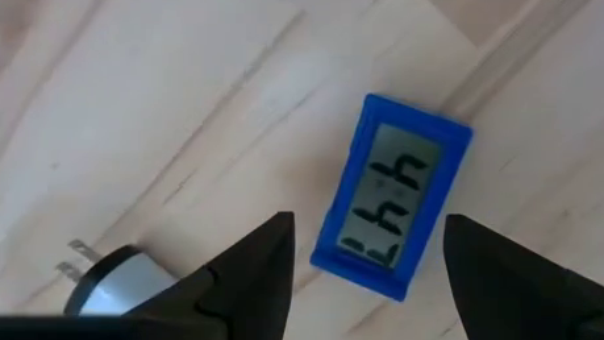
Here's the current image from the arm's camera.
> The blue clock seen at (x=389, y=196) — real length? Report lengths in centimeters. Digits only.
6
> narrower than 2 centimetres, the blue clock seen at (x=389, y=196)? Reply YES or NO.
NO
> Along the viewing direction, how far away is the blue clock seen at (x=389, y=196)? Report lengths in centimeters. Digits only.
14
